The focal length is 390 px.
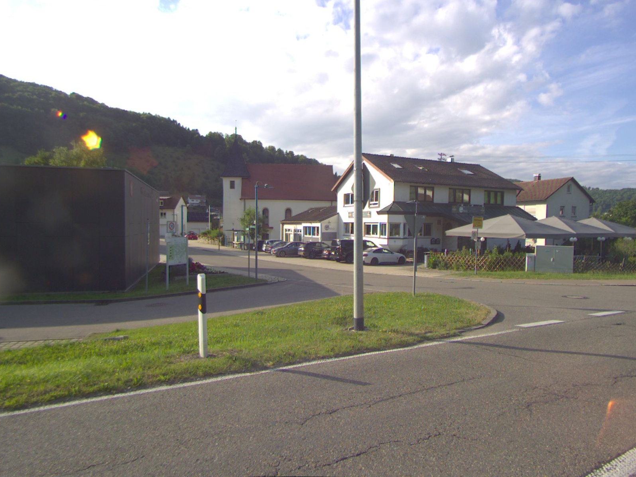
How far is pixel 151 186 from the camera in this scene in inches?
1143

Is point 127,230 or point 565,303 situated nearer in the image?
point 565,303

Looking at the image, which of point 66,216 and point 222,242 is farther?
point 222,242

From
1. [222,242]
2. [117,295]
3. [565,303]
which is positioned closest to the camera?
[565,303]

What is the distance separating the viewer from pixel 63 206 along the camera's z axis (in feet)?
57.8

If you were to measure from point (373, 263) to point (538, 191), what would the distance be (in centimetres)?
3077

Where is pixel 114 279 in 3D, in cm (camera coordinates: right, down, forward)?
(-985, 190, 1838)

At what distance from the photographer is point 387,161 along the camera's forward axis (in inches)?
1537

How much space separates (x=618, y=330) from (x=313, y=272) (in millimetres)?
16759

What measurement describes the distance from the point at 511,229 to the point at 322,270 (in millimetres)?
12305

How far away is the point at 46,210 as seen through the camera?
17.4m

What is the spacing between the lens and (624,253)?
26560 millimetres

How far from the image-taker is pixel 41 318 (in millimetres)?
11754

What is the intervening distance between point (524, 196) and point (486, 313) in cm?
4751

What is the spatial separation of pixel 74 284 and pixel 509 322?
18.2 metres

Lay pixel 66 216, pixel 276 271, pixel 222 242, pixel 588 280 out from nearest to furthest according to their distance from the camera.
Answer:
pixel 66 216 < pixel 588 280 < pixel 276 271 < pixel 222 242

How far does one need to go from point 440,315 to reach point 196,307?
8339 mm

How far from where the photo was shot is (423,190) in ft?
123

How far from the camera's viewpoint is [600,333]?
23.1 ft

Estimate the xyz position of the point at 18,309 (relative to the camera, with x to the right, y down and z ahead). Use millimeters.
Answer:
(-10535, 2388, 13183)

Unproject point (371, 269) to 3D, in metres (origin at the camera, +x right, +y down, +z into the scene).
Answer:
(3.54, 2.00, 26.48)

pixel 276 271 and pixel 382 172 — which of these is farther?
pixel 382 172

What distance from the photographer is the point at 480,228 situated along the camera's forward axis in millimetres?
27617
